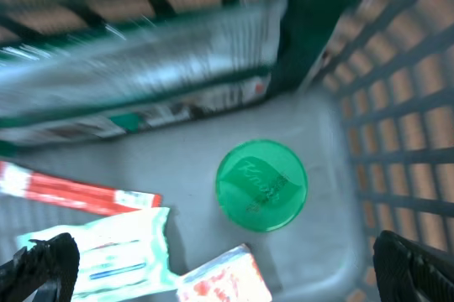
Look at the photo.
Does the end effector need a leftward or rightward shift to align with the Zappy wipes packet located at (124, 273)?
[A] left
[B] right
A
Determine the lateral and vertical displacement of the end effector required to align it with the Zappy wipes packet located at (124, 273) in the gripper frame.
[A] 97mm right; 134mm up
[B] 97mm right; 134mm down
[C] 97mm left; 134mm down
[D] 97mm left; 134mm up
C
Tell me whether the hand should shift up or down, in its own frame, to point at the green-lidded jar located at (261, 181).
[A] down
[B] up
A
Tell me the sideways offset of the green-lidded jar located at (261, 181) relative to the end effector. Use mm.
20mm right.
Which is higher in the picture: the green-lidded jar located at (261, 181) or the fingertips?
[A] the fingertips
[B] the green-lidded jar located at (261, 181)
B
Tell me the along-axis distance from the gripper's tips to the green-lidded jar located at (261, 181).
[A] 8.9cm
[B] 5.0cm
A
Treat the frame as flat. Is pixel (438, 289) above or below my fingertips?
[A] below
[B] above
A
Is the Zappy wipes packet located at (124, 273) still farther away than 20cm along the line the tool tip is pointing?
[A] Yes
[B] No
B
